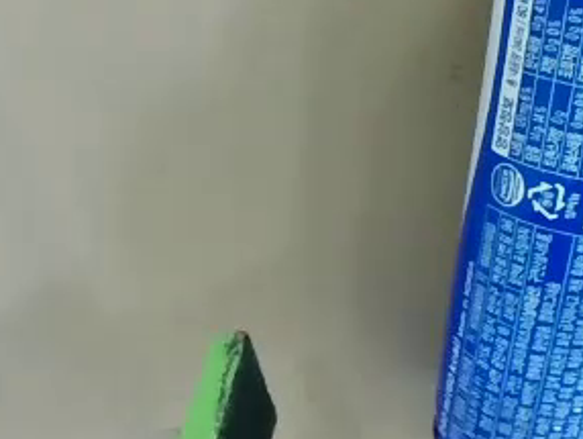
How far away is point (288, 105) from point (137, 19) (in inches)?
1.69

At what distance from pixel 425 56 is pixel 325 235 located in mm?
54

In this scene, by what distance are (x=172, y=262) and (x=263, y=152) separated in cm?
4.0

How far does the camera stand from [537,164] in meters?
0.143

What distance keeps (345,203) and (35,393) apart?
0.114 meters

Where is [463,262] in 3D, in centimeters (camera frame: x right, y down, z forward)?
(3.9, 1.0, 16.8)

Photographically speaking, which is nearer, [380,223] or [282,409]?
[380,223]

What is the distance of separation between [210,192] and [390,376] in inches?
3.03

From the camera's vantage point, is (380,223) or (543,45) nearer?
(543,45)

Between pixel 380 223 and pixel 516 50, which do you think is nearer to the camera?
pixel 516 50

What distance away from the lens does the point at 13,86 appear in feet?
0.590

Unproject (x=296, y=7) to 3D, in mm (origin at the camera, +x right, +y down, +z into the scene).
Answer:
(0, -50, 173)

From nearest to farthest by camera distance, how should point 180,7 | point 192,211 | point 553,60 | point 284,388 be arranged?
point 553,60
point 180,7
point 192,211
point 284,388

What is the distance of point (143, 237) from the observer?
19.7 cm

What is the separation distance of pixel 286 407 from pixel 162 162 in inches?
3.28

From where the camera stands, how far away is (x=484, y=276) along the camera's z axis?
0.528ft

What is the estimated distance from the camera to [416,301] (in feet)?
0.675

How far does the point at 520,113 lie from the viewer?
0.467ft

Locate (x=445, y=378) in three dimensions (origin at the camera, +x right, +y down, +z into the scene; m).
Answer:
(0.038, 0.041, 0.182)

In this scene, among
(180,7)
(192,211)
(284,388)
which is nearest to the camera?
(180,7)

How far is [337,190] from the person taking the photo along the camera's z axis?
0.629 feet

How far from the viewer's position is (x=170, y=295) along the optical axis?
0.204 metres

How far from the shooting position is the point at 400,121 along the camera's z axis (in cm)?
18.4
